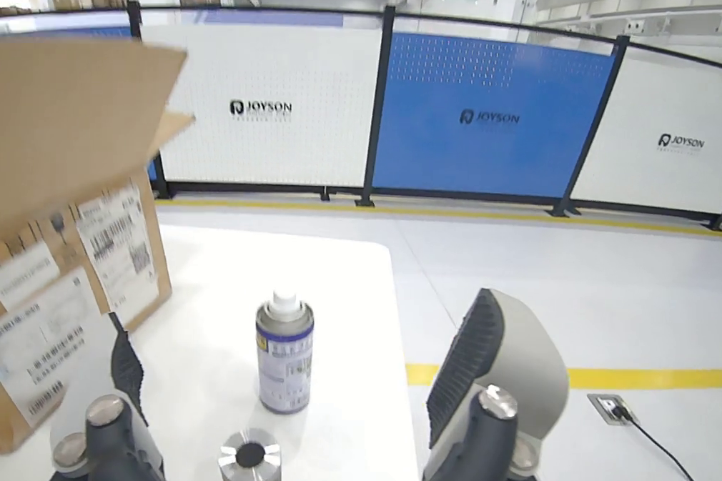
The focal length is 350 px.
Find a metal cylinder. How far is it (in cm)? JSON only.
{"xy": [251, 472], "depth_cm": 20.1}
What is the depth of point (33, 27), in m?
1.873
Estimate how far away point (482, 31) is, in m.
1.953
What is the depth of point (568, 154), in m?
2.277
